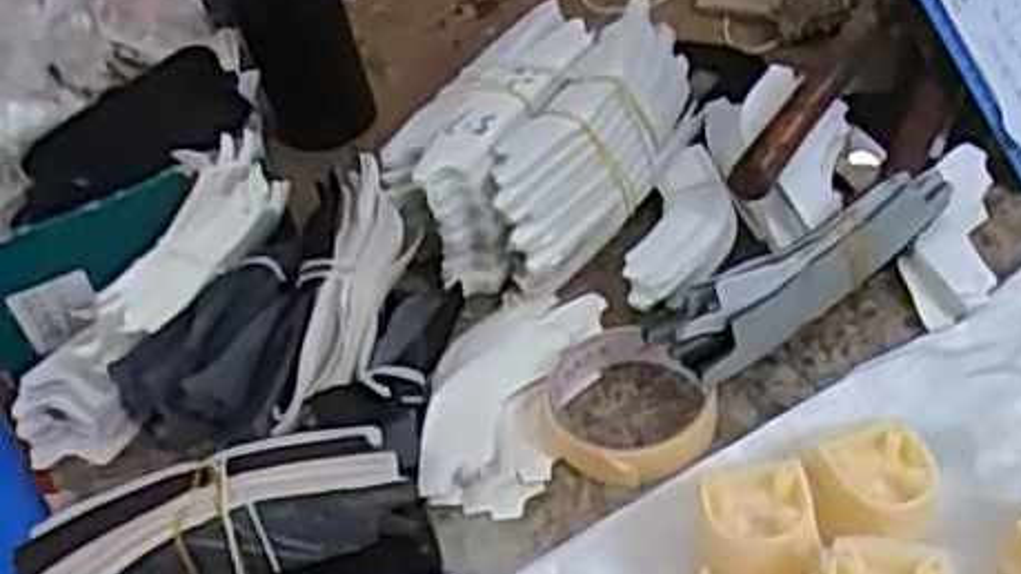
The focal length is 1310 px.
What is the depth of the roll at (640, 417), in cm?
65.4
